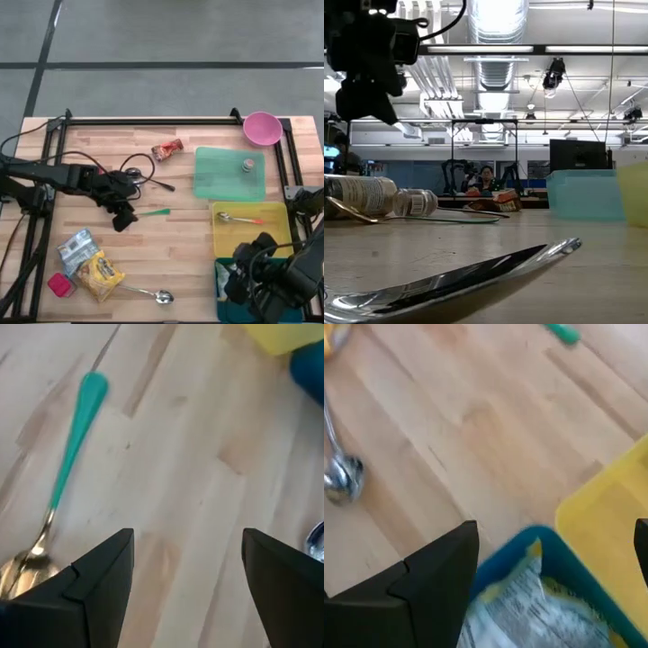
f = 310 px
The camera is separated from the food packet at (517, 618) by 21.1 cm.
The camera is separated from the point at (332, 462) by 32.6 cm.
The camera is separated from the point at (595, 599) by 21.1 cm.
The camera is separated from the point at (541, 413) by 32.0 cm.
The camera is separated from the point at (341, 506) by 32.6 cm.
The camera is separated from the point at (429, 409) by 34.4 cm.
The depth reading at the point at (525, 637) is 20.4 cm.
